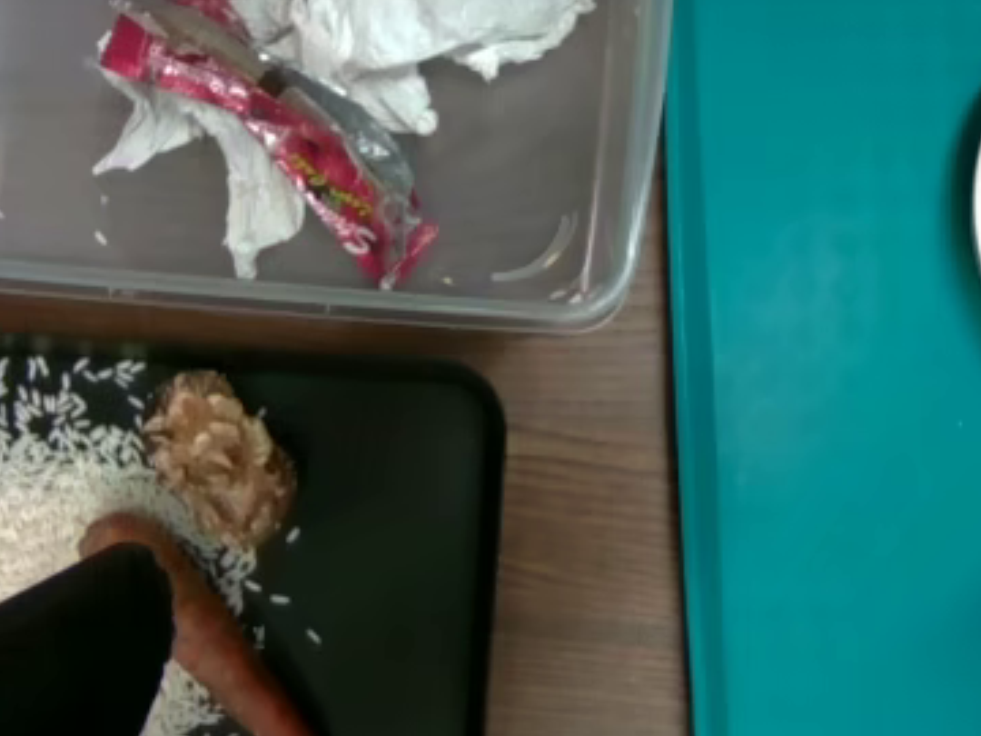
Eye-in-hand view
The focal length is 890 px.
Tell me how far into the scene the black tray at column 388, row 426 sits, measured from the camera. Measure in metres. 0.345 metres
can u tell if the black tray at column 388, row 426 is left or right of gripper Left
